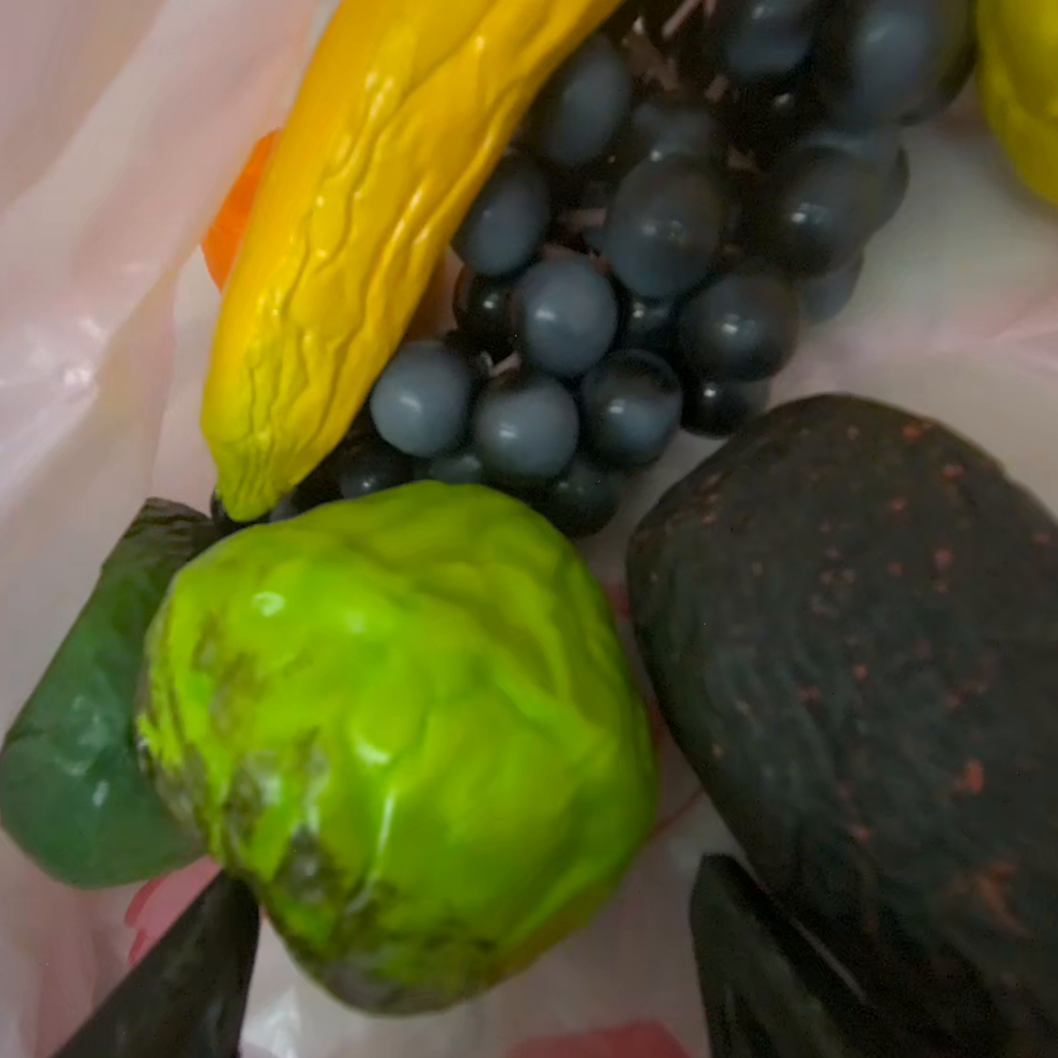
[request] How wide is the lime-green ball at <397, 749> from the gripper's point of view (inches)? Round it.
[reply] roughly 2 in
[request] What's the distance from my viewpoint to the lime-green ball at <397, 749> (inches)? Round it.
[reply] roughly 3 in
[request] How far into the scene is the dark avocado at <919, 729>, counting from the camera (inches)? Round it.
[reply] roughly 3 in
